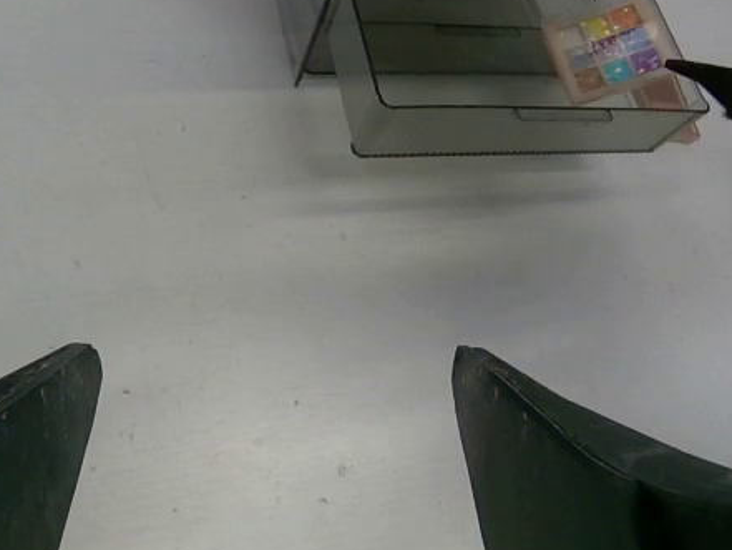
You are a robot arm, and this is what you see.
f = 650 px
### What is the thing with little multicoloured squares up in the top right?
It looks like a small palette with a grid of differently coloured squares.

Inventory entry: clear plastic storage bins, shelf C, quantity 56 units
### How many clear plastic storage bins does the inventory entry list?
The entry lists 56 units.

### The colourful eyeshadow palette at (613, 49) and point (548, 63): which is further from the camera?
point (548, 63)

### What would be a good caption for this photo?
A robot gripper hovers over a pale, speckled surface with clear containers near the top edge.

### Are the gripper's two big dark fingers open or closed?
Open, wide apart

